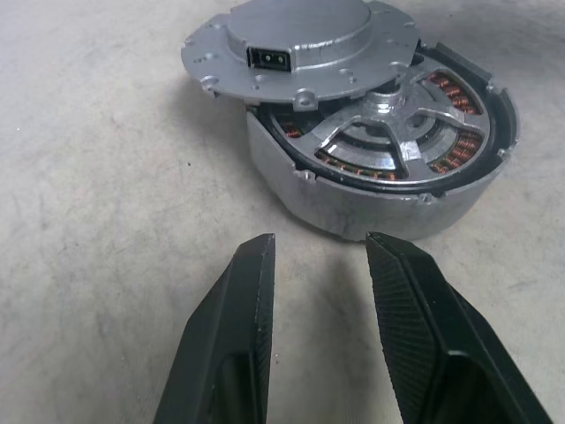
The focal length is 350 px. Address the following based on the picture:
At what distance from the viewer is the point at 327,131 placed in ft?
0.346

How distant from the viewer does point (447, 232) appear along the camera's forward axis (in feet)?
0.387

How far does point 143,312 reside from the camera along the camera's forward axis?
10.2 centimetres

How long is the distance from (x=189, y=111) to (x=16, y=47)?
0.124 m

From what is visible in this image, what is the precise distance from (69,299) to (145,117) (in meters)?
0.084

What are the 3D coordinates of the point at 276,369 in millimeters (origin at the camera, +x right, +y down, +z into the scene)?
(-1, 41, 91)

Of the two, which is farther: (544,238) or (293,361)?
(544,238)

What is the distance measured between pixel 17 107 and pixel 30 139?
27 millimetres

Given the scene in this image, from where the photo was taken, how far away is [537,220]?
12.0 cm

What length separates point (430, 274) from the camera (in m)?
0.080

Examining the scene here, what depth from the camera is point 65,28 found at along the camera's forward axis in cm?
20.4

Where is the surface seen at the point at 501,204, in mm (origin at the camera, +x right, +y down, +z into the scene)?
(80, -3, 125)

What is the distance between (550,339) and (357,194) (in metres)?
0.069

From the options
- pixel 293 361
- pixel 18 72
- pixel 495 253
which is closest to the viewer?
pixel 293 361

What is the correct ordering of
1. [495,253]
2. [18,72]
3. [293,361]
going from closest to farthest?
[293,361] → [495,253] → [18,72]

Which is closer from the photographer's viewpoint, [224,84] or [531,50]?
[224,84]

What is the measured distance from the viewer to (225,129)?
0.147 meters

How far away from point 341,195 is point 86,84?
0.474ft

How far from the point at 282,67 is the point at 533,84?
136mm

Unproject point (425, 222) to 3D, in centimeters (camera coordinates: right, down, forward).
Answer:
(4.2, 0.2, 10.3)

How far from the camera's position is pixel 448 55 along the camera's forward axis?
0.426 ft

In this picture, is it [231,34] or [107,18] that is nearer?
[231,34]

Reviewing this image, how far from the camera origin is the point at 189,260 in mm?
112
